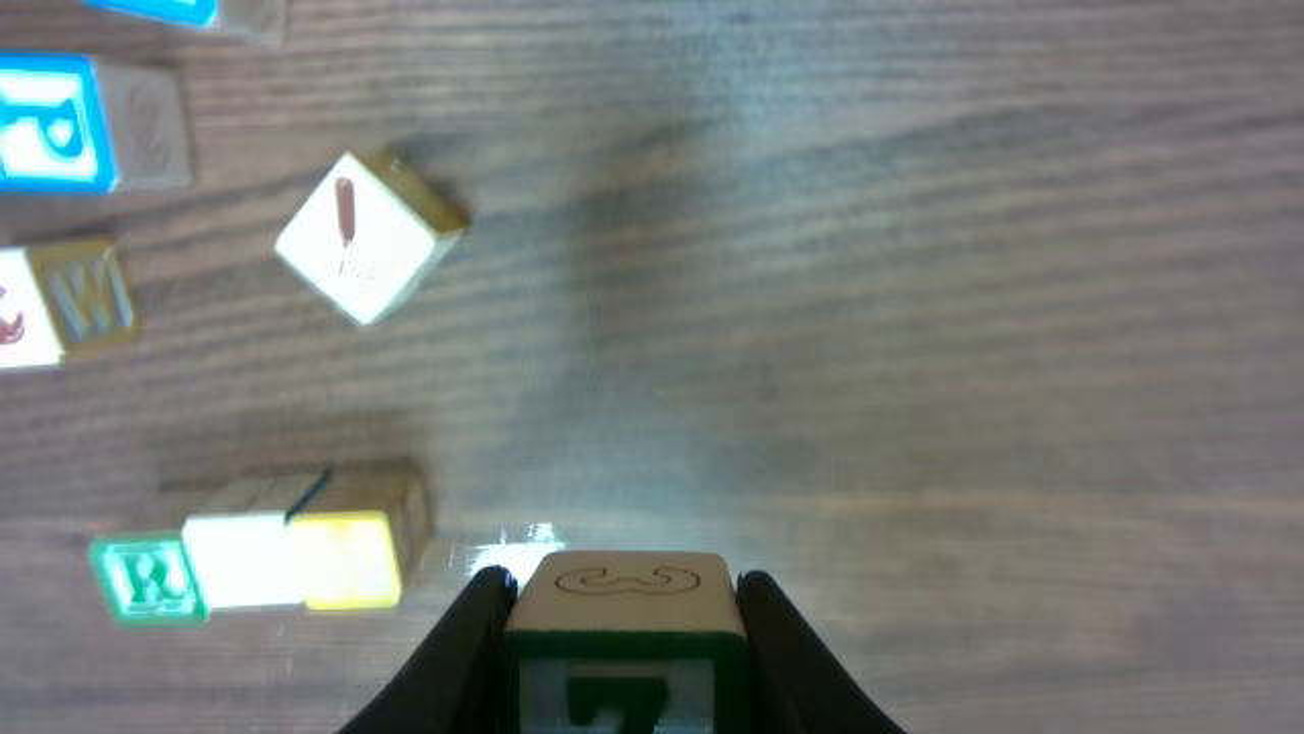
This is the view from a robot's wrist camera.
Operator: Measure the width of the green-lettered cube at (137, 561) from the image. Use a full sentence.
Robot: Measured across, the green-lettered cube at (137, 561) comes to 29mm.
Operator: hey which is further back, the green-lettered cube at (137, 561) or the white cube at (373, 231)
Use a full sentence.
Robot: Seen from the camera, of the green-lettered cube at (137, 561) and the white cube at (373, 231) the further one is the green-lettered cube.
